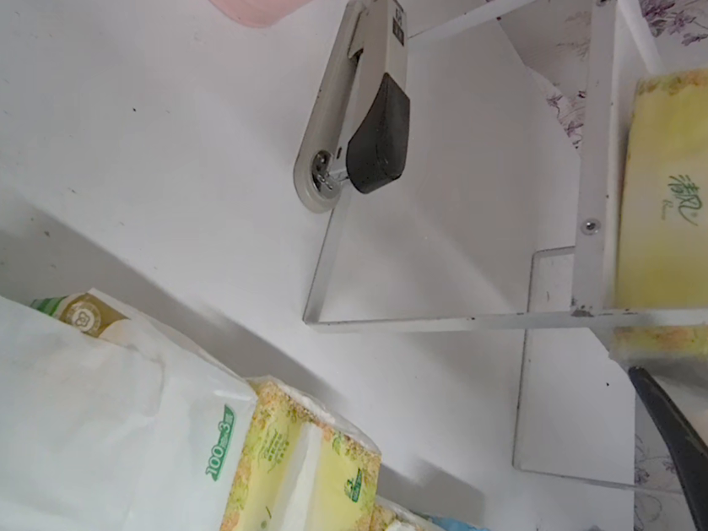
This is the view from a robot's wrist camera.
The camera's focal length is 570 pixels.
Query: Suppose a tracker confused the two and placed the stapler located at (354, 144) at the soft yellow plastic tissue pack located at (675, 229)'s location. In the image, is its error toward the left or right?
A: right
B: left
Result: A
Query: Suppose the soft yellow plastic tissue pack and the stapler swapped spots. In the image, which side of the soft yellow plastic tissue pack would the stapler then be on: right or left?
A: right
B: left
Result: A
